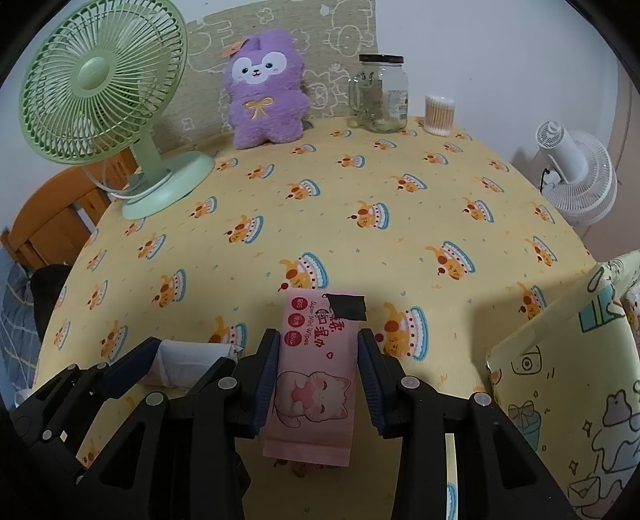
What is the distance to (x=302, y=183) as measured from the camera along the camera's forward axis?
262mm

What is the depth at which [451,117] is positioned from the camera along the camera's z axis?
0.321 meters

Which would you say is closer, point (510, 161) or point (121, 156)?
point (121, 156)

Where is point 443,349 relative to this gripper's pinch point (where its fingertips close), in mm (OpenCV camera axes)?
(76, 10, 3)

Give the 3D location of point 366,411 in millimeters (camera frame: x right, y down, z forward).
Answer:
(26, 74, 116)

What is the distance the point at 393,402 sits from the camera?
0.233 ft

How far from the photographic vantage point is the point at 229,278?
18.5 cm

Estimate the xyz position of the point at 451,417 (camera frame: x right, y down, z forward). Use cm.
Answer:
(4.4, 4.7, 6.3)

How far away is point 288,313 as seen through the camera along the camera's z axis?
127mm

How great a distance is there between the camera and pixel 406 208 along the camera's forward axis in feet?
0.718

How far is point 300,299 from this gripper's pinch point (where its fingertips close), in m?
0.025

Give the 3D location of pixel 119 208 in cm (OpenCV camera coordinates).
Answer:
(-33.9, -11.2, 30.9)

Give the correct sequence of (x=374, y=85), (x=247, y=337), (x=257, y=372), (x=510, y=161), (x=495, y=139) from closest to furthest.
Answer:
1. (x=257, y=372)
2. (x=247, y=337)
3. (x=374, y=85)
4. (x=495, y=139)
5. (x=510, y=161)

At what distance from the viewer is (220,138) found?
0.403 metres

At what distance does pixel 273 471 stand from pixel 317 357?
2.76 inches

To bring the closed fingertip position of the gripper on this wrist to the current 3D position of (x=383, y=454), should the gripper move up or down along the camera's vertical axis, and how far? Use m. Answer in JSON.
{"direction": "down", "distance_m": 0.057}

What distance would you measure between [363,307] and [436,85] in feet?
1.727

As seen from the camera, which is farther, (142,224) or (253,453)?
(142,224)

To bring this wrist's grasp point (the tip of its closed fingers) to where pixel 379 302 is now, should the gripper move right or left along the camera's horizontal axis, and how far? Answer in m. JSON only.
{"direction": "right", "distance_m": 0.039}

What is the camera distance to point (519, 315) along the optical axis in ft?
0.444

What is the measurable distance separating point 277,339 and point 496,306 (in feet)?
0.497

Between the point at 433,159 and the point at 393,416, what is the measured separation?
1.051 ft

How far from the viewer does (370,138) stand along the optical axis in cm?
33.7

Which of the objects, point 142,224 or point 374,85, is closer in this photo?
point 142,224

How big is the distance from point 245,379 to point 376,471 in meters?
0.085

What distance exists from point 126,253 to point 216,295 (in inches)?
6.50

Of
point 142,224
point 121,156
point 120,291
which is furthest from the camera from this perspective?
point 121,156
